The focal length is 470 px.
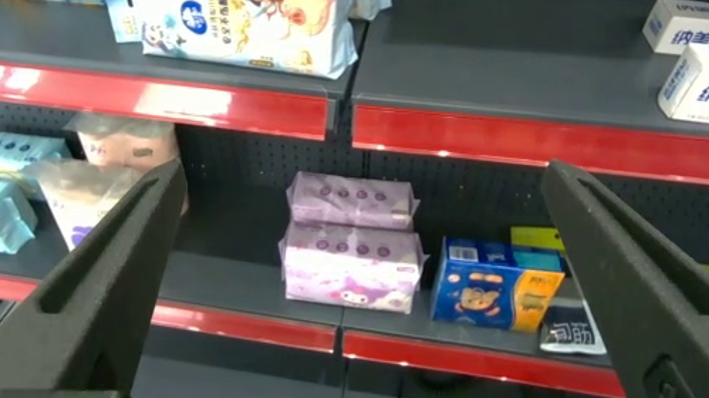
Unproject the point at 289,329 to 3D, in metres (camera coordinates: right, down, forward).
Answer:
(-0.100, 0.195, 0.690)

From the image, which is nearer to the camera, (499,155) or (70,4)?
(499,155)

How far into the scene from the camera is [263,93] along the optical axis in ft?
1.379

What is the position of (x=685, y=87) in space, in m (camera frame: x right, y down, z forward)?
(0.285, -0.097, 0.413)

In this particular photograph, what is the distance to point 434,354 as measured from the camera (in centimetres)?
68.8

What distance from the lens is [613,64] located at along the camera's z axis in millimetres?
497

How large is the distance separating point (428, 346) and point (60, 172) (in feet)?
1.888

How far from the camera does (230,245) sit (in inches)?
31.35

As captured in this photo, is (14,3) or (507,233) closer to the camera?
(14,3)

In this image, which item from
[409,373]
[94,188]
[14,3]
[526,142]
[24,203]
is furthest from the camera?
[409,373]

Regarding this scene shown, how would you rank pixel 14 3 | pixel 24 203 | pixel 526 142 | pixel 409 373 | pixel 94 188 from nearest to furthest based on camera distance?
1. pixel 526 142
2. pixel 14 3
3. pixel 94 188
4. pixel 24 203
5. pixel 409 373

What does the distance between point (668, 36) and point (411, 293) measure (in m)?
0.439

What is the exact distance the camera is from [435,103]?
41.9cm

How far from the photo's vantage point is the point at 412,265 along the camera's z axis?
26.37 inches

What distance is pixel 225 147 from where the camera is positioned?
862 mm

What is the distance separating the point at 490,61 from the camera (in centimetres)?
48.7

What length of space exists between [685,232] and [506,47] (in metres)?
0.598

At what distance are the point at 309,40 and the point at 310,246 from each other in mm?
337

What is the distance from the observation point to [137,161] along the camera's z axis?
2.263ft

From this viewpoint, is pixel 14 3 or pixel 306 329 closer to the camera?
pixel 14 3

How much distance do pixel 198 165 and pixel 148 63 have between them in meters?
0.484

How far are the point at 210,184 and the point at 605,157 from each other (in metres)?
0.709

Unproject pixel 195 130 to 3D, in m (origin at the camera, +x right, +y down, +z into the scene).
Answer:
(-0.297, -0.127, 0.841)
